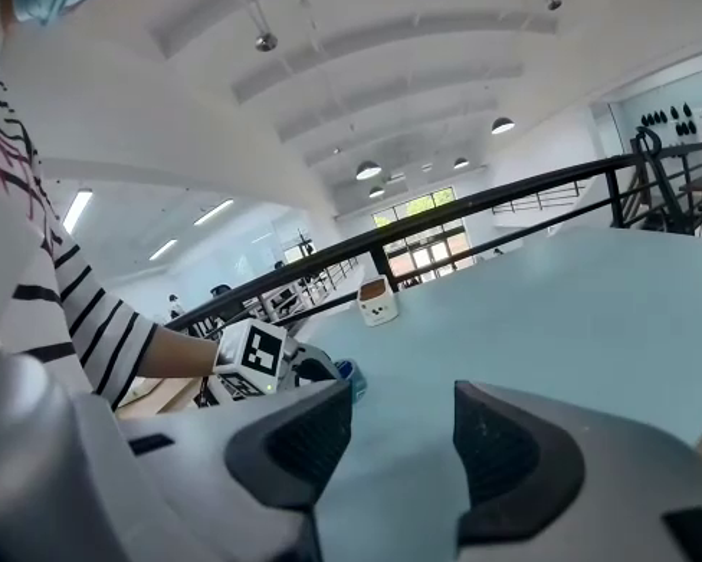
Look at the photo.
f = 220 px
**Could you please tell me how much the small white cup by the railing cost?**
Sorry, the photo can't show that.

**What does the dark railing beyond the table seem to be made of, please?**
It seems to be made of black-painted metal.

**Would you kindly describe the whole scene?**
A gripper with two dark jaws reaches over a pale blue-green surface, where a small light-coloured cup stands near the far edge. On the left is a person in a striped top, with a white device bearing a black-and-white square marker at their wrist. Behind a dark railing is a bright, spacious hall with a curved white ceiling, hanging lamps and tall windows.

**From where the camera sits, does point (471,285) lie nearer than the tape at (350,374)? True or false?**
false

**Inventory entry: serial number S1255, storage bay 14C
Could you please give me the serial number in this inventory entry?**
S1255

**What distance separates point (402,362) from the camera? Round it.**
around 0.4 m

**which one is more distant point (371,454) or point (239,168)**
point (239,168)

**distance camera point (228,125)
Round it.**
around 2.5 m

